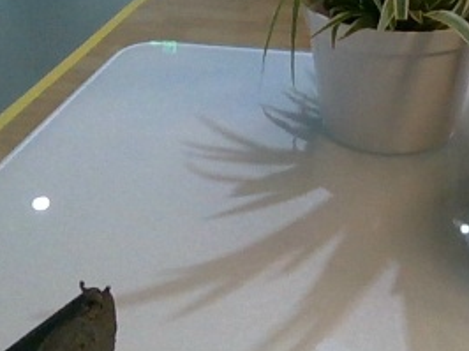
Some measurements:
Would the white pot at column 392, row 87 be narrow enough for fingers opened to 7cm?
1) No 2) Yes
1) No
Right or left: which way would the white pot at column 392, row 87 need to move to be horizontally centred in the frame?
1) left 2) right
1) left
